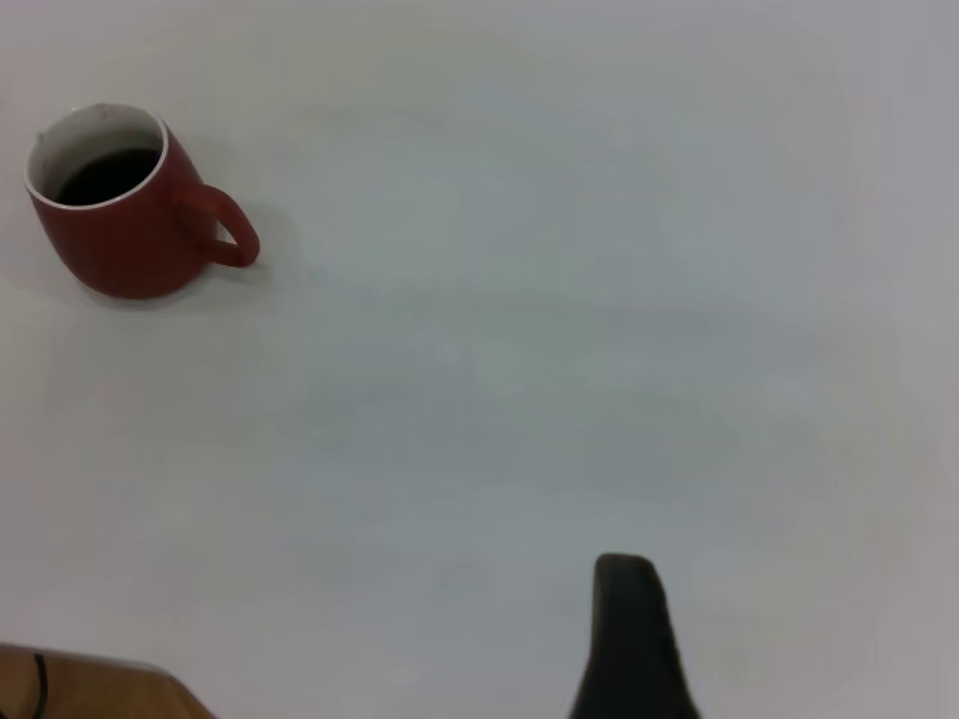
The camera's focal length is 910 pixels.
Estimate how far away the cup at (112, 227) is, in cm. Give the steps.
Real size ≈ 9.8 cm
Edge pixels: (68, 267), (189, 160)
Size in the image = √((189 - 68)² + (267 - 160)²) = 162 px
Depth = focal length × real size / size in the image = 910 × 9.8 / 162 = 55.0 cm
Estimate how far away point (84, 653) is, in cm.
46.8
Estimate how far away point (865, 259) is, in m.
0.596
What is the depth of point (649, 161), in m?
0.639
